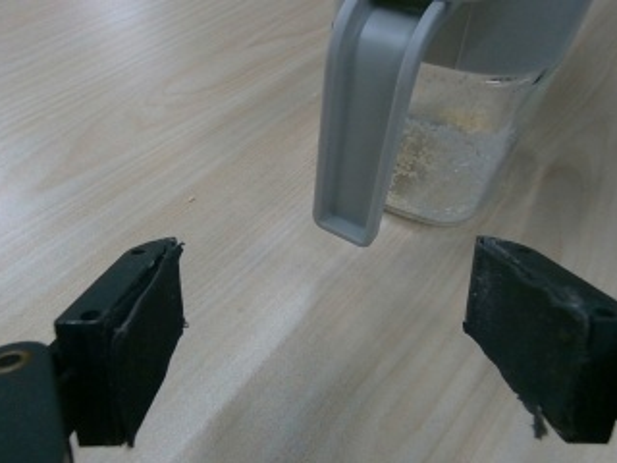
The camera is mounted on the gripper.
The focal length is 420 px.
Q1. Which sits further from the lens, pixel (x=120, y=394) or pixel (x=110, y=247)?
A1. Pixel (x=110, y=247)

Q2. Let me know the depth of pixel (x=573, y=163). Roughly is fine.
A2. 200 mm

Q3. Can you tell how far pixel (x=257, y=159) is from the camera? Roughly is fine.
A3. 201 mm

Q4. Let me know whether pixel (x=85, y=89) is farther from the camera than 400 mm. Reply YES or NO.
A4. NO

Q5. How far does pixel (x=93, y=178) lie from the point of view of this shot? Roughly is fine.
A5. 192 mm

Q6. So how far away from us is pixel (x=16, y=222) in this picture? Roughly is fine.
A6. 174 mm

